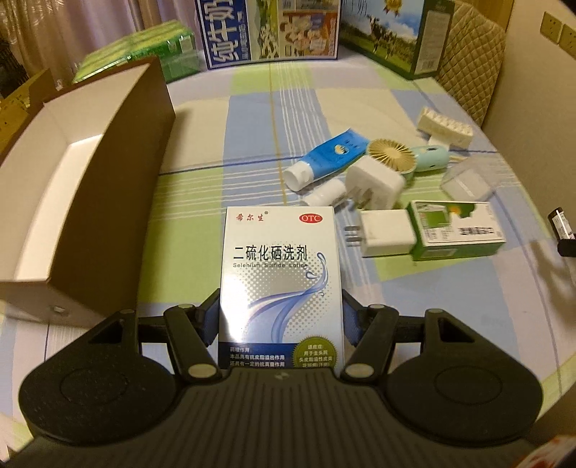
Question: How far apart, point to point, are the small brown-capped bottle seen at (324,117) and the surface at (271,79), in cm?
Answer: small brown-capped bottle not found

Question: Give a pixel on an open brown box, and its distance along the optical axis in cm.
Answer: (72,172), 33.1cm

Question: what is distance of the blue tube to the camera
I need it in cm.
Answer: 30.2cm

